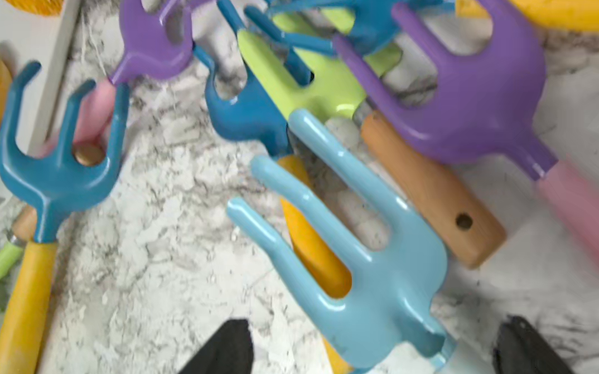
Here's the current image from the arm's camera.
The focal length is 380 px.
**Find the distance between the spot at (57, 311) and the camera. Use a full sentence.**
The distance between the lens and the spot at (57, 311) is 334 mm.

**Depth of the spot at (314, 222) from the viewer? Use a full sentence.**
From the viewpoint of this photo, the spot at (314, 222) is 177 mm away.

**Along the viewing direction, how far away is the spot at (469, 212)? Use a full sentence.**
The spot at (469, 212) appears at a camera distance of 149 mm.

